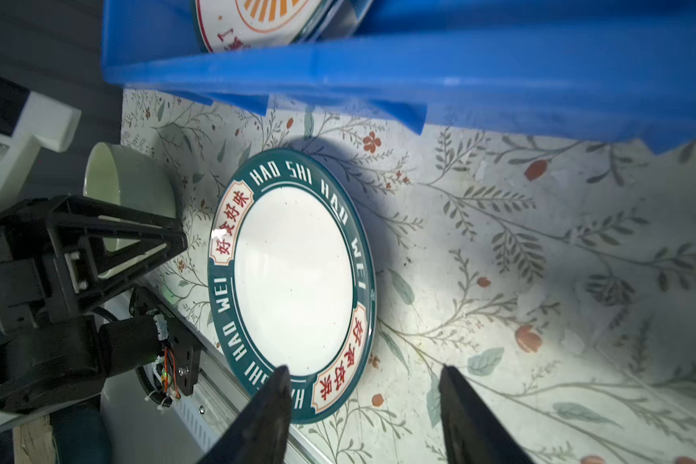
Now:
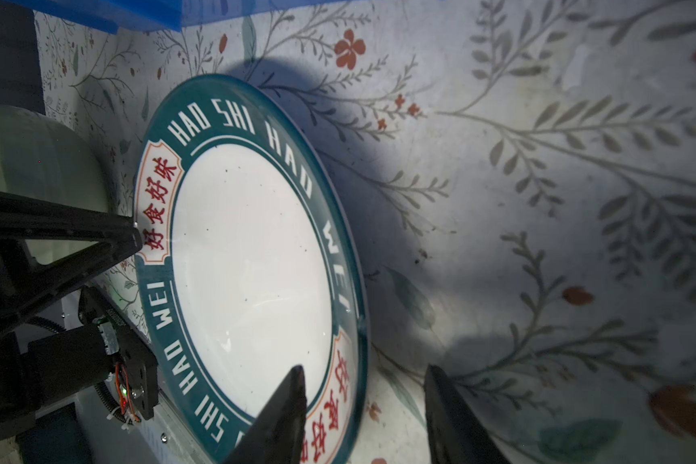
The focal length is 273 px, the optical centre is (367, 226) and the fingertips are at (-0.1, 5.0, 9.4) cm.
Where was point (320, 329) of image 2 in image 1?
[344, 306]
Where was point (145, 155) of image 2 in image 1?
[229, 189]
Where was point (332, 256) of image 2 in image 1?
[356, 258]
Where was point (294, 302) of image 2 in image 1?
[327, 289]
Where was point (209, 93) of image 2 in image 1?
[286, 158]
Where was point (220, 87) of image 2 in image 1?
[294, 156]
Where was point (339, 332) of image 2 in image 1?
[357, 305]
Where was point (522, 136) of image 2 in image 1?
[458, 200]
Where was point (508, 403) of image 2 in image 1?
[452, 345]
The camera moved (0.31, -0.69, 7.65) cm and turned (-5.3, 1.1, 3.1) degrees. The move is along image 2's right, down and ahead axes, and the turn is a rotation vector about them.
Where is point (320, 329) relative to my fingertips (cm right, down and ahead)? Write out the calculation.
In image 1: (344, 306)
Lens distortion: small
Corrected for the turn = (344, 306) rotated by (5.3, -1.1, -3.1) degrees = (343, 281)
Disparity in y = 281 - 329 = -48 px
Pixels from centre = 281 - 226 = 55 px
Depth = (focal length * move down - pixels from centre * move ahead) / disparity = (273 * (-0.69) - 55 * 7.65) / (-48) = (-188.37 - 420.75) / (-48) = -609.12 / (-48) = 12.7 cm
Right of the camera: about -2.2 cm
Down from the camera: about 4.5 cm
From the fingertips = (right, down, depth) - fingertips = (-2.2, 4.5, 12.7) - (-0.1, 5.0, 9.4) = (-2.1, -0.5, 3.3) cm
Between the fingers? no
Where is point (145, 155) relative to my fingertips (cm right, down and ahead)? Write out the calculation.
In image 1: (229, 189)
Lens distortion: small
Corrected for the turn = (229, 189) rotated by (5.3, -1.1, -3.1) degrees = (218, 170)
Disparity in x = 218 - 145 = 73 px
Pixels from centre = 218 - 367 = -149 px
Depth = (focal length * move right - pixels from centre * move ahead) / disparity = (273 * 0.31 - (-149) * 7.65) / 73 = (84.63 - (-1139.85)) / 73 = 1224.48 / 73 = 16.8 cm
Right of the camera: about -13.7 cm
Down from the camera: about -4.1 cm
From the fingertips = (right, down, depth) - fingertips = (-13.7, -4.1, 16.8) - (-0.1, 5.0, 9.4) = (-13.6, -9.1, 7.4) cm
Between the fingers? no
